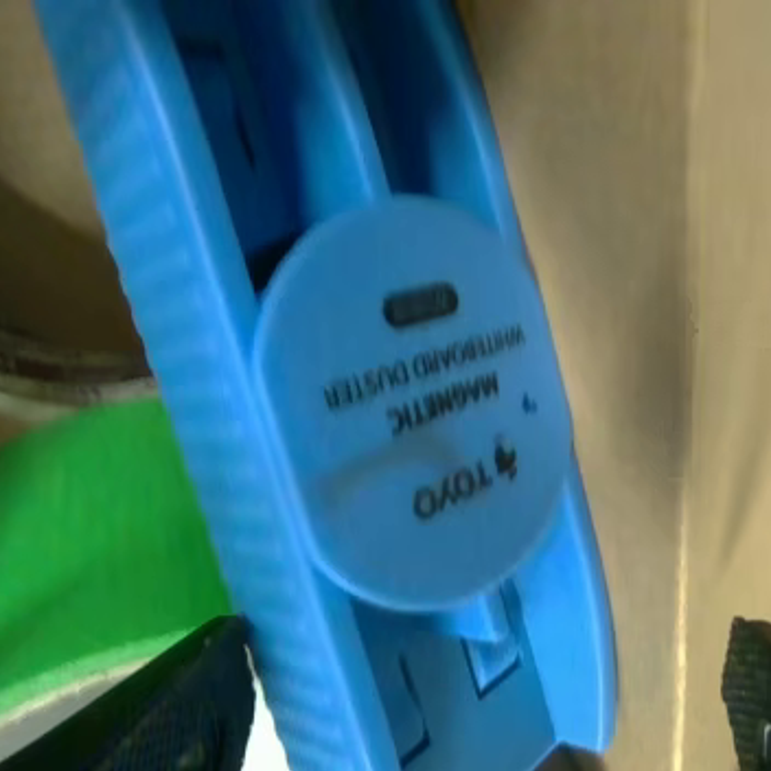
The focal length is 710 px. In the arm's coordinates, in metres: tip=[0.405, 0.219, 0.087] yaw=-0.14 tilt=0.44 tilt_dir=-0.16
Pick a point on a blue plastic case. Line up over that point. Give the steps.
Blue plastic case: pixel (283, 119)
Spot straight below the gripper: (475, 626)
Gap right in the image ≈ -0.014 m
Gap up in the image ≈ 0.065 m
Image right, in the arm's axes = (cos(yaw), sin(yaw)) = (cos(-0.14), sin(-0.14)) = (0.990, -0.140)
Image up, in the arm's axes = (-sin(yaw), cos(yaw)) = (0.140, 0.990)
Move = gap right × image right + gap up × image up = -0.014 × (0.990, -0.140) + 0.065 × (0.140, 0.990) = (-0.005, 0.066) m
Goal = tip + move = (0.405, 0.219) + (-0.005, 0.066) = (0.400, 0.285) m
Length of the move = √((-0.005)² + 0.066²) = 0.066 m
Lined up before moving (within 0.02 m)? 0.066 ≥ 0.02, so no
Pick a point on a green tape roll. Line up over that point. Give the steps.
Green tape roll: pixel (73, 581)
Spot straight below the gripper: (475, 626)
Gap right in the image ≈ -0.050 m
Gap up in the image ≈ 0.003 m
Image right, in the arm's axes = (cos(yaw), sin(yaw)) = (cos(-0.14), sin(-0.14)) = (0.990, -0.140)
Image up, in the arm's axes = (-sin(yaw), cos(yaw)) = (0.140, 0.990)
Move = gap right × image right + gap up × image up = -0.050 × (0.990, -0.140) + 0.003 × (0.140, 0.990) = (-0.049, 0.010) m
Goal = tip + move = (0.405, 0.219) + (-0.049, 0.010) = (0.356, 0.229) m
Length of the move = √((-0.049)² + 0.010²) = 0.050 m
Lined up before moving (within 0.02 m)? 0.050 ≥ 0.02, so no
